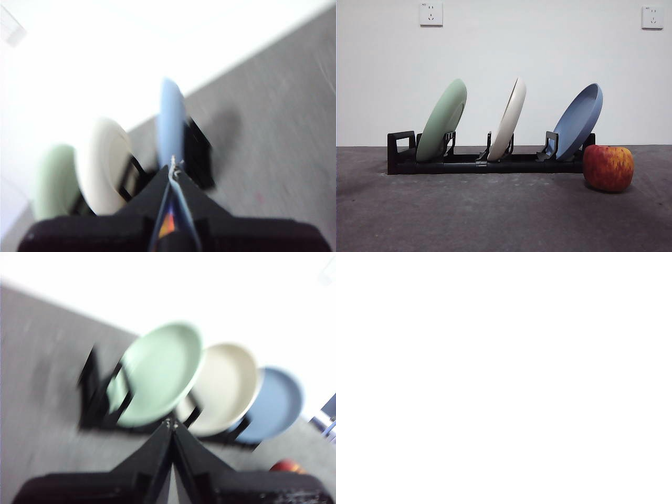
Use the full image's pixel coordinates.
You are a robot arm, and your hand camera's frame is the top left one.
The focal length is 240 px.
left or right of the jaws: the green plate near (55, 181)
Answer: That's left.
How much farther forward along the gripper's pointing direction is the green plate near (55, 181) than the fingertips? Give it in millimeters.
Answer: 289 mm along the approach axis.
